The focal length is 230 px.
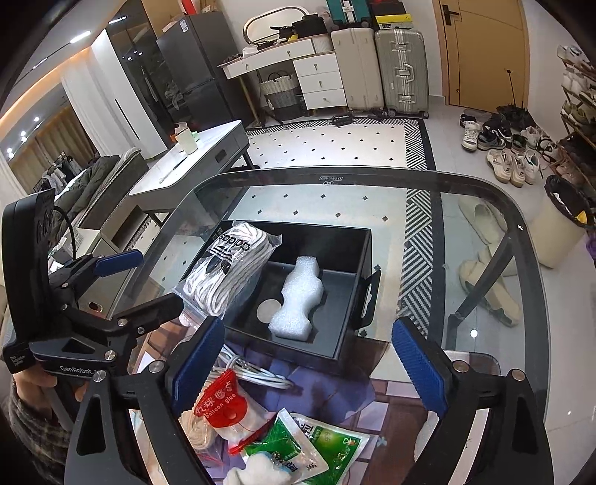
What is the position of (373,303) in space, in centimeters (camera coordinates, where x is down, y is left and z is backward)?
(3.4, -4.8, -16.7)

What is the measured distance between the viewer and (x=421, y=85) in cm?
111.2

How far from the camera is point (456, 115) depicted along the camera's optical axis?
1306 mm

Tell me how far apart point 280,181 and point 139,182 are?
1.174 meters

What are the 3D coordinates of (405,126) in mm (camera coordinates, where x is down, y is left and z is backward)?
(-913, -667, -1287)

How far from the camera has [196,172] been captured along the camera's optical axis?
86.7 centimetres

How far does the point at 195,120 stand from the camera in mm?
1889

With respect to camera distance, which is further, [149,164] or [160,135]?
[149,164]

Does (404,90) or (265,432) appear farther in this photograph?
(404,90)

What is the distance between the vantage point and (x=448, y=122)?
49.14 inches

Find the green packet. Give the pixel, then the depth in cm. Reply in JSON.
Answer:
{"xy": [308, 448], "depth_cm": 13.4}

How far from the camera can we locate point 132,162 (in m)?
1.302

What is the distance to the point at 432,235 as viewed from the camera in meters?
0.744

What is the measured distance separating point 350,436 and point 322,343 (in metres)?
0.097

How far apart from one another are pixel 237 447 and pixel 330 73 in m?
1.938

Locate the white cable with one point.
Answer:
(257, 373)

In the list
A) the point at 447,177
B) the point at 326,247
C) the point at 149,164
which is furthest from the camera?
the point at 149,164

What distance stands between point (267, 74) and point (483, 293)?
2428 mm

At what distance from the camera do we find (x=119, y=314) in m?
0.102
